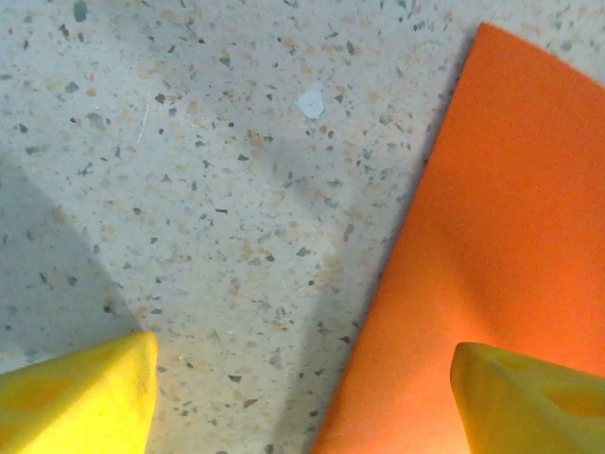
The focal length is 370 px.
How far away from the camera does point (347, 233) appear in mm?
102

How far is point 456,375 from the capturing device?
0.092m

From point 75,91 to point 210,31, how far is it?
3.8 centimetres

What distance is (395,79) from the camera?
0.105m

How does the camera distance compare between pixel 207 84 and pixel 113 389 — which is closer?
pixel 113 389

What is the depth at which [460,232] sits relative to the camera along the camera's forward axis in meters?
0.106

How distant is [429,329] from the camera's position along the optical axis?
0.341 ft

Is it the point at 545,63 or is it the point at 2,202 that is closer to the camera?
the point at 2,202

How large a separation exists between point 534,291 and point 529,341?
15 millimetres

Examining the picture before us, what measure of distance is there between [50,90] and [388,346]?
0.366 feet

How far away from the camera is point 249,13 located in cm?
10.0

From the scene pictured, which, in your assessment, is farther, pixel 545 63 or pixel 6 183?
pixel 545 63

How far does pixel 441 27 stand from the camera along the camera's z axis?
0.108 m

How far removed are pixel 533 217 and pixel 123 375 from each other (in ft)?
0.383

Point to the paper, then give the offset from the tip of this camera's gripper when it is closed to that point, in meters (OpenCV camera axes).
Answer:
(501, 218), offset (0.058, -0.037, 0.015)

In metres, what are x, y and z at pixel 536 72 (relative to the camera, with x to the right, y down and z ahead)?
(0.071, -0.047, 0.111)

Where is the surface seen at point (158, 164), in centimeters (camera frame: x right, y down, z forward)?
(-3.7, -1.6, 9.5)

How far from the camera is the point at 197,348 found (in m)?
0.095
